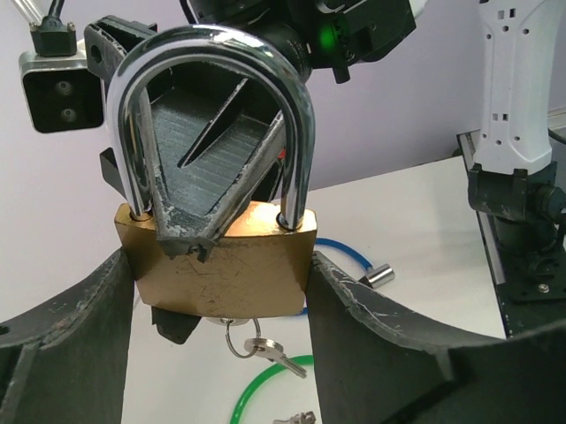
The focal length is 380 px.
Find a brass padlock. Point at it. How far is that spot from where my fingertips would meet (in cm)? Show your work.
Where the fingertips would meet: pixel (223, 259), depth ≈ 14.9 cm
Brass padlock: pixel (242, 282), depth ≈ 13.2 cm
Forward = object depth - fingertip depth = 13.2 - 14.9 = -1.7 cm
Right of the fingertips ≈ 0.7 cm
Down from the fingertips ≈ 0.6 cm
Distance = sqrt(forward^2 + right^2 + down^2) = sqrt((-1.7)^2 + 0.7^2 + 0.6^2) = 1.9 cm
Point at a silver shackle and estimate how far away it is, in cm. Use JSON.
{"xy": [198, 43], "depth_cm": 8.7}
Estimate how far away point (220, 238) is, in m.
0.121
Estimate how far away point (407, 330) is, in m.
0.072
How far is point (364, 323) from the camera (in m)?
0.081
